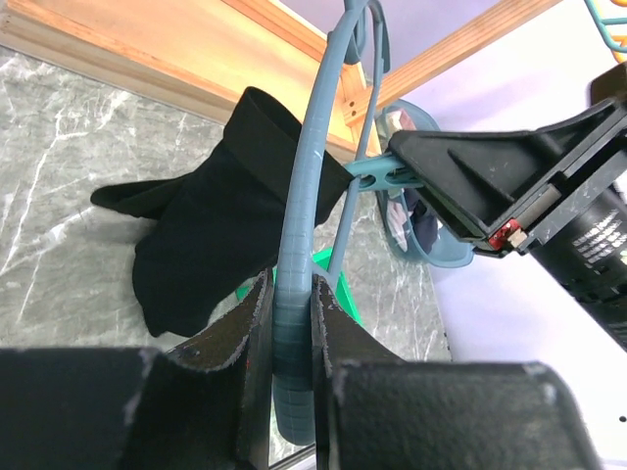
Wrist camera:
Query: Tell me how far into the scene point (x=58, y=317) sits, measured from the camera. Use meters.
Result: 0.321 m
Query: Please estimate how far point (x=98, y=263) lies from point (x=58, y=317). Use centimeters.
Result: 5.8 cm
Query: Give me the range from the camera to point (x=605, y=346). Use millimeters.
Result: 687 mm
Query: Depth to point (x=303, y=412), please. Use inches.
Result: 4.7 in
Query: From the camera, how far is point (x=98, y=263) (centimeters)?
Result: 35.6 cm
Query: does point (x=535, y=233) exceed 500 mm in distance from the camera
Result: nope
